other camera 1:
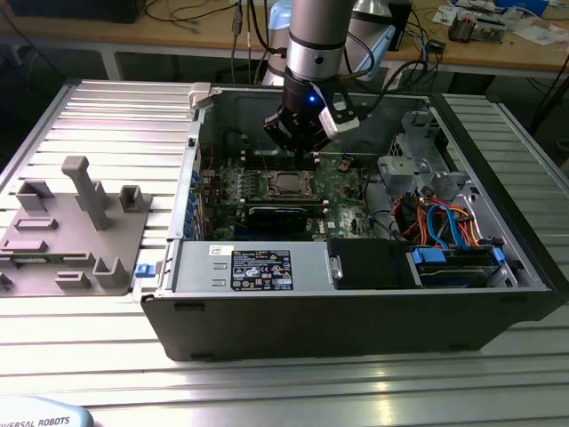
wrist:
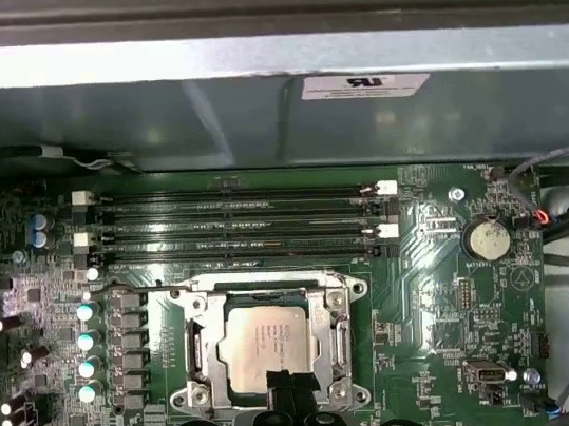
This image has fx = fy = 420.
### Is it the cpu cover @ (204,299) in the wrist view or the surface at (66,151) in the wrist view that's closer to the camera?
The surface at (66,151) in the wrist view.

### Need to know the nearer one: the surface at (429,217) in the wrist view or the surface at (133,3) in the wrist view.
The surface at (133,3) in the wrist view.

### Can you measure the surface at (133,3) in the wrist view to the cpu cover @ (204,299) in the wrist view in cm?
16.1 cm.

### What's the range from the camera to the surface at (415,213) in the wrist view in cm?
21.7 cm.

